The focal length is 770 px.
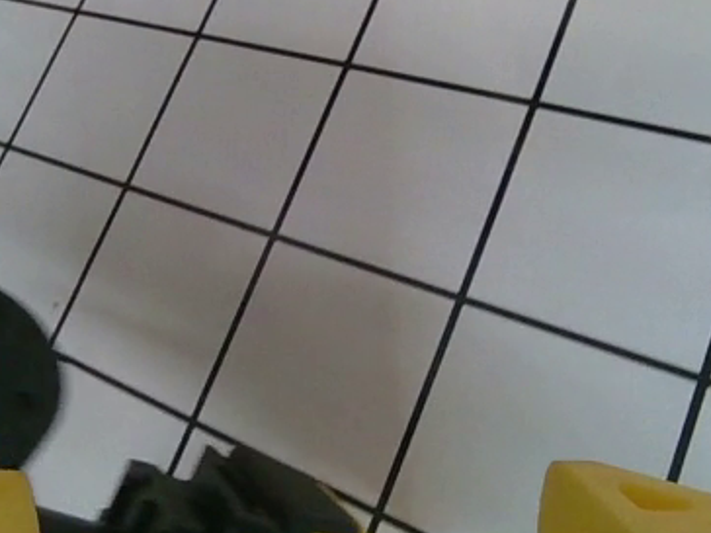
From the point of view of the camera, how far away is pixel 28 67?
478 millimetres

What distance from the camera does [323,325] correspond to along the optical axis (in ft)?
1.213

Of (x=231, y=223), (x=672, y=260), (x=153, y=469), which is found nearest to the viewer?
(x=153, y=469)

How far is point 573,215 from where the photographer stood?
352mm

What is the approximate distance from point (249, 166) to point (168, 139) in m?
0.056

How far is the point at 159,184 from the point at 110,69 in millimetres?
93

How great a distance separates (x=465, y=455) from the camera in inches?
13.21

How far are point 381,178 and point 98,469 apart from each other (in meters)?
0.203

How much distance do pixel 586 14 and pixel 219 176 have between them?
200 millimetres

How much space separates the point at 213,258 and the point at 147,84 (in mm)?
124

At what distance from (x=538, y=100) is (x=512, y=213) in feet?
0.189

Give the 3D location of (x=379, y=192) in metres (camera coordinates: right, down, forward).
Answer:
(0.011, -0.037, 0.381)

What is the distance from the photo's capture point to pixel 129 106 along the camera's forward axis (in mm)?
442

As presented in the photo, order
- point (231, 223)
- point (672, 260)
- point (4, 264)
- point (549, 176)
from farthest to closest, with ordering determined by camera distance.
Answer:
point (4, 264) → point (231, 223) → point (549, 176) → point (672, 260)

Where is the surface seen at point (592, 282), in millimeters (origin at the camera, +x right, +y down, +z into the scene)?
(100, 6, 342)

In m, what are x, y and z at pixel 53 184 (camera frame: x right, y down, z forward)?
(-0.180, -0.049, 0.442)

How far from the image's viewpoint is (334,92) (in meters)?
0.405

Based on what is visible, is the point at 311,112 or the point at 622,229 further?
the point at 311,112

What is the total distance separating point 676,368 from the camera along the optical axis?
32.4 cm

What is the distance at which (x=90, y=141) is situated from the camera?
1.457 ft

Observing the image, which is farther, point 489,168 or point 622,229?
point 489,168

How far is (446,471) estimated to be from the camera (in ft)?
1.102

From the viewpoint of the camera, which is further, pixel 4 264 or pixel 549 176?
pixel 4 264
